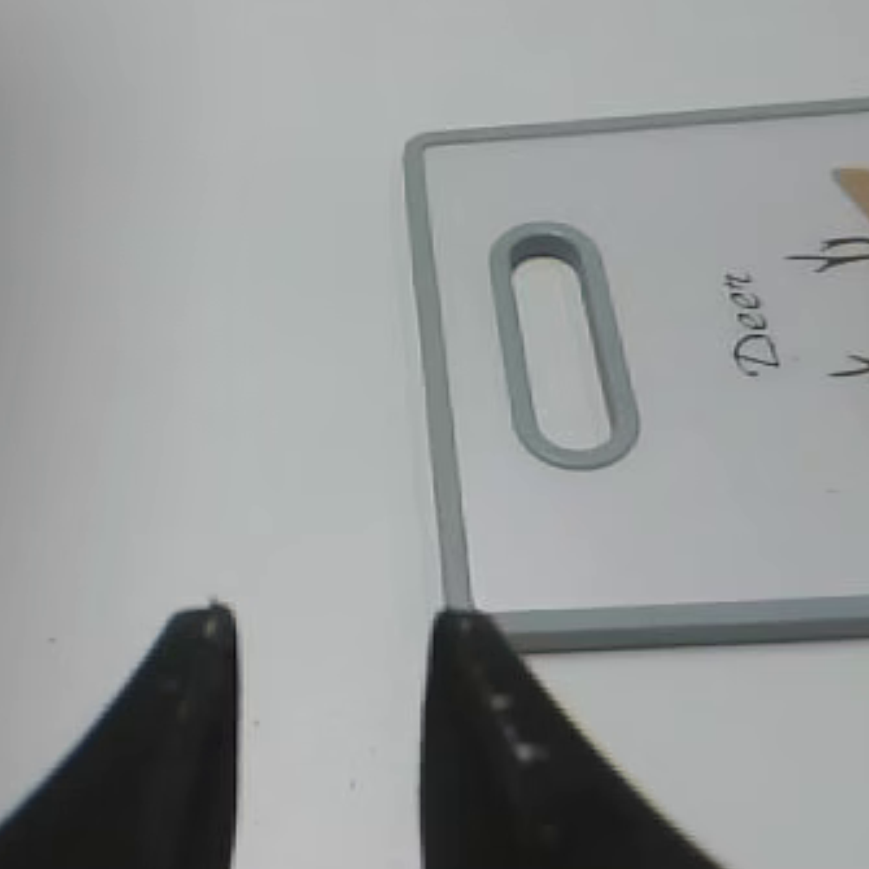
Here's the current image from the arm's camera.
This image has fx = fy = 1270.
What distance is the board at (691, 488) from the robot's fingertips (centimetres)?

About 30.0 cm.

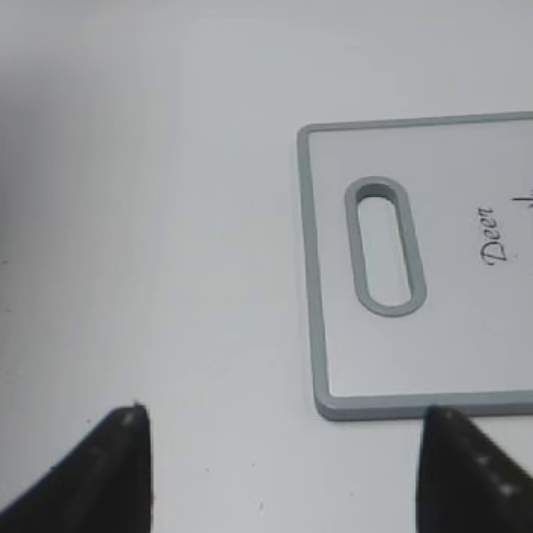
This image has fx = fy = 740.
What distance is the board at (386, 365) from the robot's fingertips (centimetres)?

About 27.8 cm.

